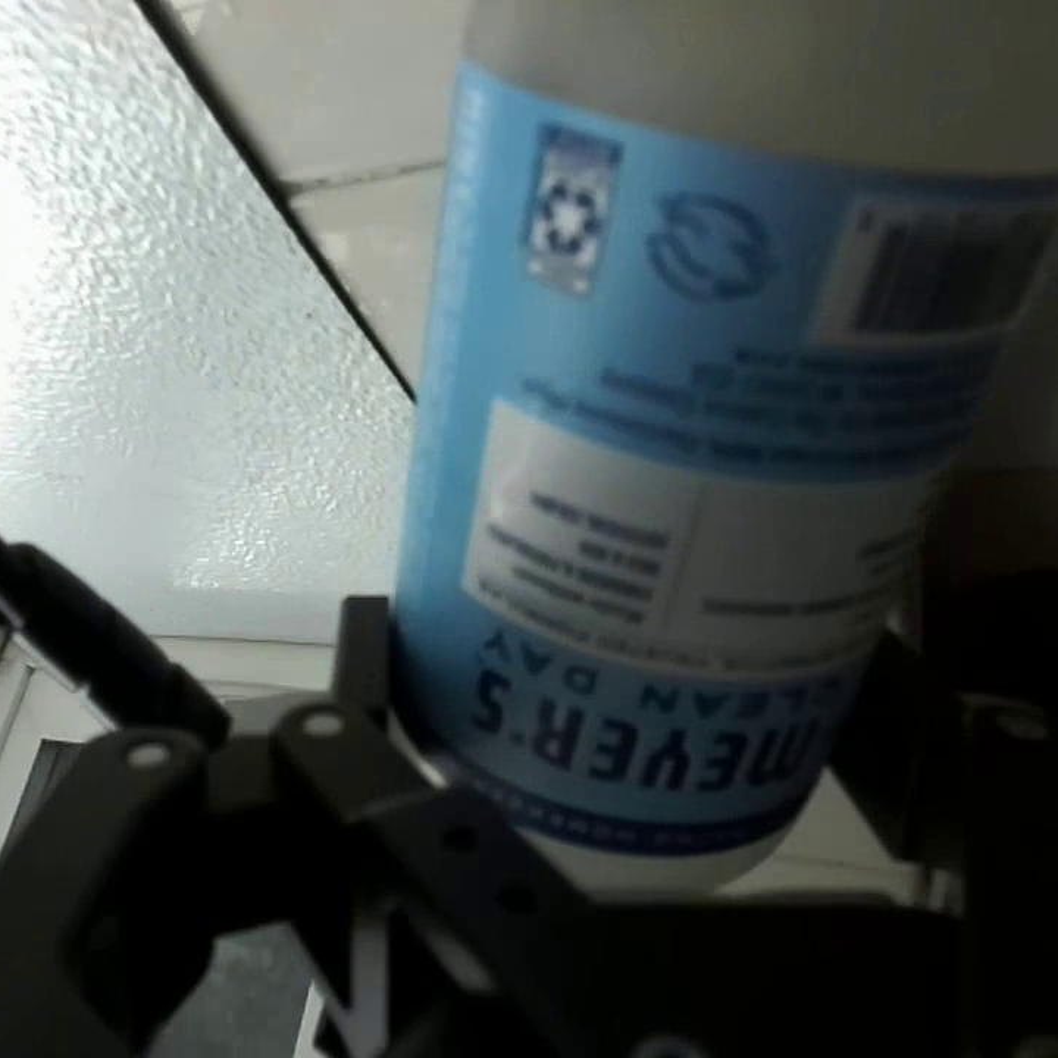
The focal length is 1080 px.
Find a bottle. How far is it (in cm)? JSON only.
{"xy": [695, 369], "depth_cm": 10.2}
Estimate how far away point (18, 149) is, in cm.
23.0
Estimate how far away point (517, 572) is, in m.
0.121
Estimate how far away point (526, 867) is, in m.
0.091
